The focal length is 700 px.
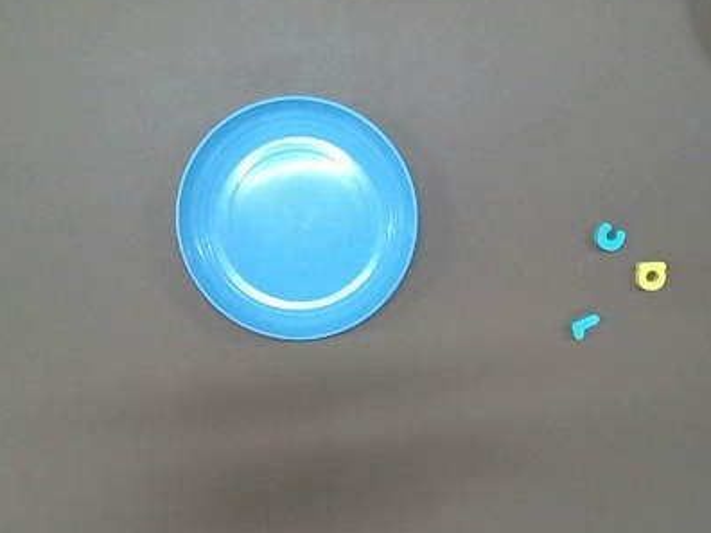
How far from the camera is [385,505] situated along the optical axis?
0.62m

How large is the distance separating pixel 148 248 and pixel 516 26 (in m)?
0.36

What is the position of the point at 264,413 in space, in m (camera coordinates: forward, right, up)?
(0.611, -0.081, -0.131)

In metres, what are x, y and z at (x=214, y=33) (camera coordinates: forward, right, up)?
(0.582, -0.115, 0.189)

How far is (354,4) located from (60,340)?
37.6cm

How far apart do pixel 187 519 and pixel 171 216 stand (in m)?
0.27

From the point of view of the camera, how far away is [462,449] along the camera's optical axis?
624mm

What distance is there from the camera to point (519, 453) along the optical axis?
62.8 centimetres

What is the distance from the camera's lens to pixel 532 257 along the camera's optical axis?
2.013 ft

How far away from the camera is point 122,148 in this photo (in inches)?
23.02

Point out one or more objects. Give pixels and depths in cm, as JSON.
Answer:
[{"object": "blue plate", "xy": [298, 218], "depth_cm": 59.3}]

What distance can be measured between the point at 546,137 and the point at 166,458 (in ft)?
1.43

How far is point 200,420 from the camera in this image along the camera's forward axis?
608 millimetres

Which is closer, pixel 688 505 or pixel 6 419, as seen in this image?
pixel 6 419

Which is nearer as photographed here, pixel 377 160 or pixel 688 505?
pixel 377 160

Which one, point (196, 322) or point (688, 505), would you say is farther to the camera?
point (688, 505)

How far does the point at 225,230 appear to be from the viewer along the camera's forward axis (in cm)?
58.9

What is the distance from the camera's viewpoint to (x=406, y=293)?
23.99 inches
